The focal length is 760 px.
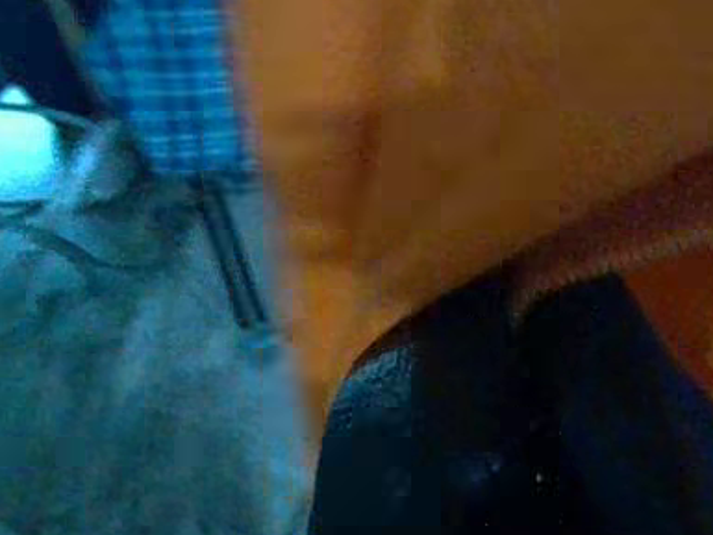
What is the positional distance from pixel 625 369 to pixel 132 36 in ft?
1.357

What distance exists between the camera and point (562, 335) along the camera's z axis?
0.065 metres

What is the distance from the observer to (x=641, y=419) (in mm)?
60

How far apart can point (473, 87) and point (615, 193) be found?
1.6 centimetres

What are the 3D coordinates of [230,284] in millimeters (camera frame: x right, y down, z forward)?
(-172, 21, 1069)

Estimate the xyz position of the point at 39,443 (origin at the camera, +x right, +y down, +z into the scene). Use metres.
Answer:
(-0.427, 0.236, 1.093)

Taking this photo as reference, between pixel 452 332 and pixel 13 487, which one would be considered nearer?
pixel 452 332

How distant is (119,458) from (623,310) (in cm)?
106.7

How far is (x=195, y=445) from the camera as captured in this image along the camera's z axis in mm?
1039

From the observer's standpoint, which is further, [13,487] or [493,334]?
[13,487]

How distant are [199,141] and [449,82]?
0.383 m

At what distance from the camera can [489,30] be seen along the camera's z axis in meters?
0.065

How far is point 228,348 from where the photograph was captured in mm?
1164

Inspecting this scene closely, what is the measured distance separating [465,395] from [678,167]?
1.09 inches

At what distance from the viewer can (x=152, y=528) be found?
96.7 cm

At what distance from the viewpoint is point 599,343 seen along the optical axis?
0.063 metres

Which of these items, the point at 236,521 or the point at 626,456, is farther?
the point at 236,521

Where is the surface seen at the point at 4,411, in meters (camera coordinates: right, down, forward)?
(-0.499, 0.203, 1.150)

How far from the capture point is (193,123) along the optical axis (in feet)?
1.416

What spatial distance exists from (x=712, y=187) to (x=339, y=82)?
40 mm

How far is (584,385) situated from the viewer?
6.3 centimetres
